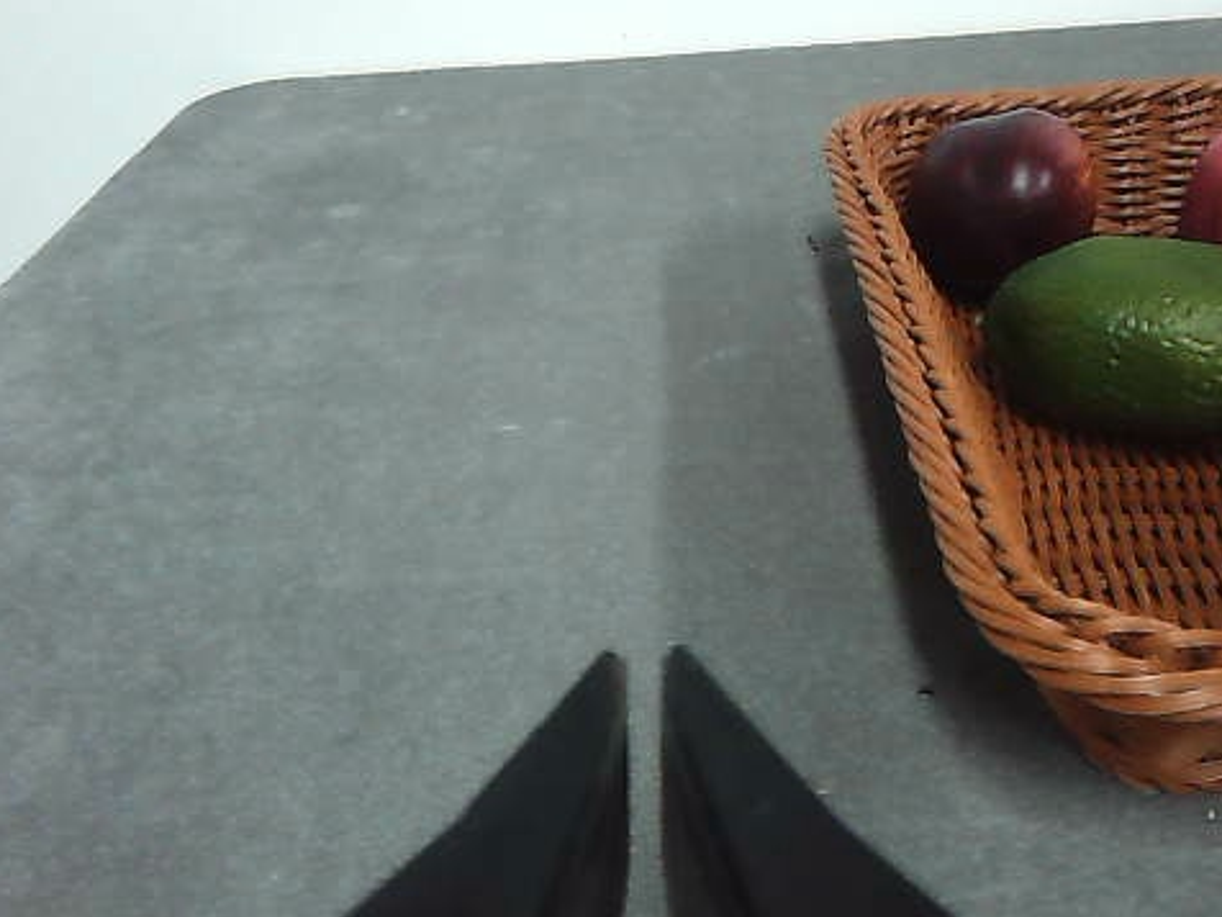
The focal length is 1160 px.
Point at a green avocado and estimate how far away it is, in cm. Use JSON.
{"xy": [1135, 337], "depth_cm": 29.5}
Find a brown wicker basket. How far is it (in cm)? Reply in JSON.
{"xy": [1120, 563], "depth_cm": 28.4}
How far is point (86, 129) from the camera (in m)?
0.730
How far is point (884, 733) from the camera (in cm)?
26.1
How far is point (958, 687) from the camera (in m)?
0.271
